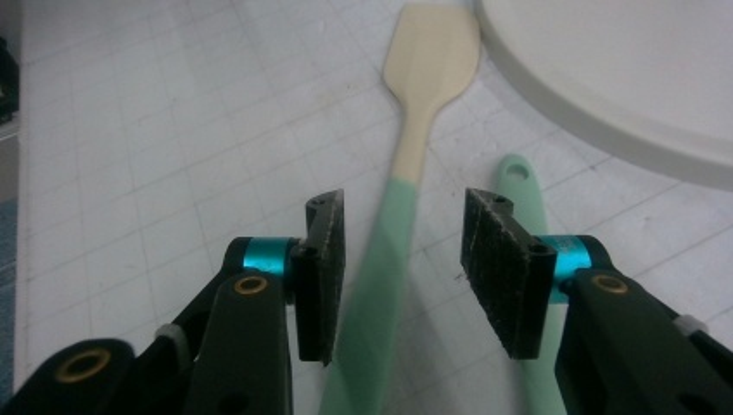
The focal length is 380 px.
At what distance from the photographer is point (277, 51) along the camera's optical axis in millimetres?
189

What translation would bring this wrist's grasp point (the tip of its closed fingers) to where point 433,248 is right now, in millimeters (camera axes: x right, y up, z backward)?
(14, -8, -19)

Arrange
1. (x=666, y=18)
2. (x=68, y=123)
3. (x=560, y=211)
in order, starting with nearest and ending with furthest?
(x=560, y=211) → (x=666, y=18) → (x=68, y=123)

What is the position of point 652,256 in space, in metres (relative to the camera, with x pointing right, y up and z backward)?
(0.093, -0.016, -0.121)

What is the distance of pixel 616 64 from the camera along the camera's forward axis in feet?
0.48

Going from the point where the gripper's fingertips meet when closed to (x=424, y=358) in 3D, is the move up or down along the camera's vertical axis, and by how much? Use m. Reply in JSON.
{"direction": "down", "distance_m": 0.040}

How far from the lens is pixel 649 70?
143 millimetres

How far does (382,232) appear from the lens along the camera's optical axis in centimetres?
13.1

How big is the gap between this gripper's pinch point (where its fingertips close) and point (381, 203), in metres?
0.03

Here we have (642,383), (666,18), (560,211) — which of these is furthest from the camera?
(666,18)

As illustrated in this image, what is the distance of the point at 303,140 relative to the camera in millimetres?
160

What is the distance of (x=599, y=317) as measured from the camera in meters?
0.06

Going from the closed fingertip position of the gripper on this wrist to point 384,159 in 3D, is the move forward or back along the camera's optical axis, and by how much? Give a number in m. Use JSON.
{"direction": "forward", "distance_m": 0.039}

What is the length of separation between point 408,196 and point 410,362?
5.7cm

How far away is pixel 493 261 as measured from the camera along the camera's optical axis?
0.08 metres

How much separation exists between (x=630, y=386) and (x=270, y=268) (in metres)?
0.06

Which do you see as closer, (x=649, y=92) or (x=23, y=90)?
(x=649, y=92)

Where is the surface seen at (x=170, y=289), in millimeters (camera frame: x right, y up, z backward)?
(-72, -30, -137)

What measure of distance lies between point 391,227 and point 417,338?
37mm

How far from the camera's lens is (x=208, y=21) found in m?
0.21

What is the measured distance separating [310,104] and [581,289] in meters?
0.14

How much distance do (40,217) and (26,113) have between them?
7.1 centimetres

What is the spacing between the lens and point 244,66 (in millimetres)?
187

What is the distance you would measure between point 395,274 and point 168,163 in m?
0.11

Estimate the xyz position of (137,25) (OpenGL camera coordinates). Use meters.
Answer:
(-0.132, 0.105, -0.215)

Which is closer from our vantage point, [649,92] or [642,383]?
[642,383]

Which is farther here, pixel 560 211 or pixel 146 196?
pixel 146 196
